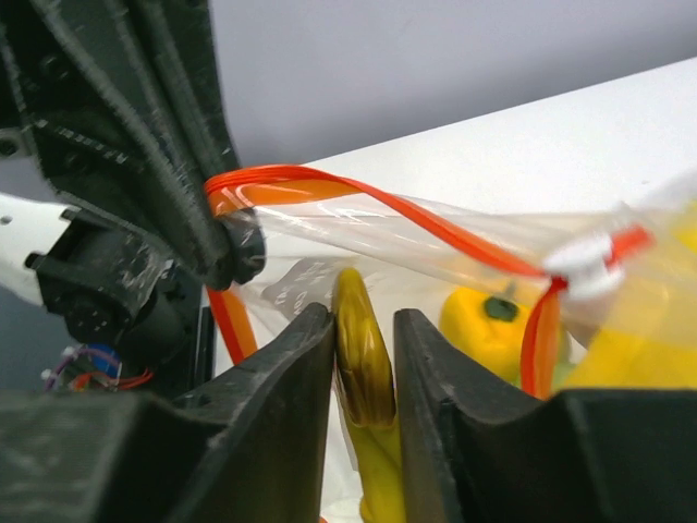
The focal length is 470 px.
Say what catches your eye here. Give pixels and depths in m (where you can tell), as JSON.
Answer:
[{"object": "yellow pepper", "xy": [492, 320]}, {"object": "yellow banana", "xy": [364, 365], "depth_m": 0.125}, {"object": "zipper", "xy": [427, 223]}]

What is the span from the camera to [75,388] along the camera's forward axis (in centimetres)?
43.9

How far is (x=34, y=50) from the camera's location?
0.137 m

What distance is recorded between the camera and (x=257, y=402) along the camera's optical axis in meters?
0.073

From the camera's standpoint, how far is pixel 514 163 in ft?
1.727

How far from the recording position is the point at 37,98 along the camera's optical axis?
14.2cm

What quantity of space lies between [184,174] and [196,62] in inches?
1.40

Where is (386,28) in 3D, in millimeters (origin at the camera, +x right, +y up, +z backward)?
(45, 275, -550)

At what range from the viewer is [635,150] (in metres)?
0.497

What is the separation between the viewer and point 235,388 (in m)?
0.082

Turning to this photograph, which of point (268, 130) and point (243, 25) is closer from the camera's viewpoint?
point (243, 25)

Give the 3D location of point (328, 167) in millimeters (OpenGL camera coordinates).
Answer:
(-25, 121, -603)

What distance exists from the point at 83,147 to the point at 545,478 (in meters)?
0.161

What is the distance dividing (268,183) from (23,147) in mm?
90

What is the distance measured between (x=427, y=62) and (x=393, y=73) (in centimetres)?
4.5

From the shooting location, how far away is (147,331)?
1.334 feet

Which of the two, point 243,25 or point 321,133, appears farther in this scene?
point 321,133

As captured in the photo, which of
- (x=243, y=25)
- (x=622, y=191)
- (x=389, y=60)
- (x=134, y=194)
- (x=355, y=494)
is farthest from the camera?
(x=389, y=60)
